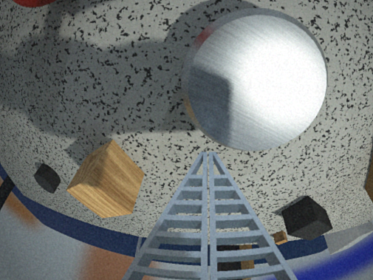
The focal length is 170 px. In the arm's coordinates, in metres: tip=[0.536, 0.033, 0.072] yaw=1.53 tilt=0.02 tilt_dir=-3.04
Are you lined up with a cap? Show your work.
Cap: pixel (47, 178)
Going straight down, the gripper lands at: (207, 125)
Error right in the picture ≈ -0.228 m
Error up in the picture ≈ -0.061 m
Picture right, in the arm's axes = (cos(yaw), sin(yaw)) = (cos(1.53), sin(1.53)) = (0.041, 0.999)
Picture up, in the arm's axes = (-sin(yaw), cos(yaw)) = (-0.999, 0.041)
Move = error right × picture right + error up × picture up = -0.228 × (0.041, 0.999) + (-0.061) × (-0.999, 0.041) = (0.052, -0.230) m
New position = tip + move = (0.536, 0.033) + (0.052, -0.230) = (0.588, -0.197) m
Length of the move = √(0.052² + (-0.230)²) = 0.236 m
Lined up (within 0.02 m)? 0.236 ≥ 0.02, so no
